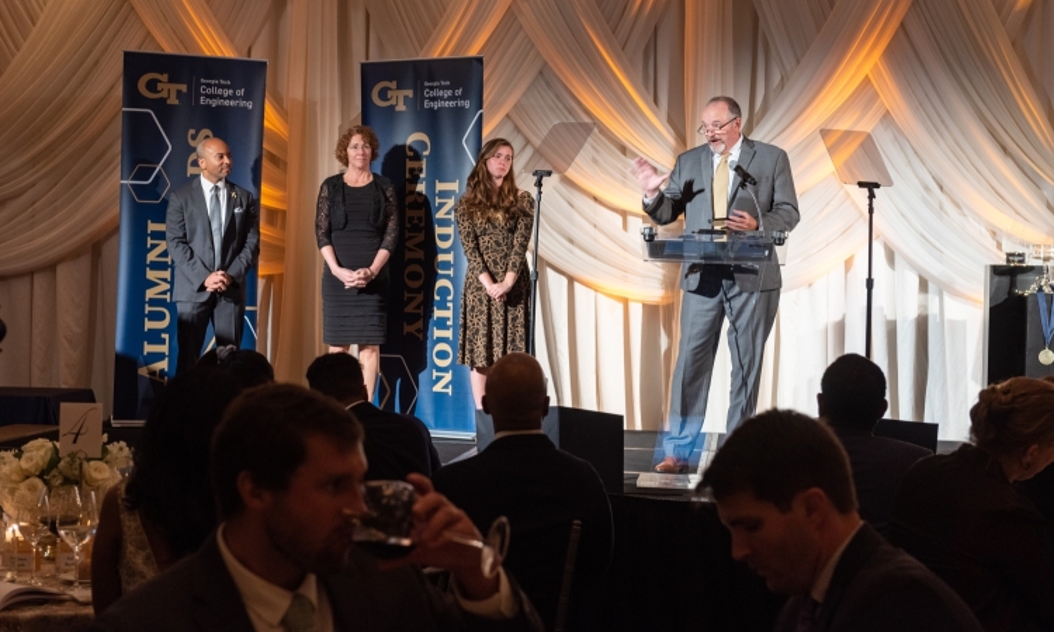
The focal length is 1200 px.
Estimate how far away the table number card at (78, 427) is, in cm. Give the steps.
Endpoints: (86, 403), (86, 457)
Actual size ≈ 13.6 cm
Apparent size = 457 − 403 = 54 px
Distance from the camera = focal length × actual size / apparent size = 1200 × 13.6 / 54 = 302.2 cm
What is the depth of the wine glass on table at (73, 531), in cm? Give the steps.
Endpoints: (67, 485), (79, 589)
Actual size ≈ 23.6 cm
Apparent size = √((79 − 67)² + (589 − 485)²) = 105 px
Distance from the camera = focal length × actual size / apparent size = 1200 × 23.6 / 105 = 269.7 cm
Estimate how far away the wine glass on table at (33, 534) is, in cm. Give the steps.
Endpoints: (42, 490), (42, 583)
Actual size ≈ 20.9 cm
Apparent size = 583 − 490 = 93 px
Distance from the camera = focal length × actual size / apparent size = 1200 × 20.9 / 93 = 269.7 cm
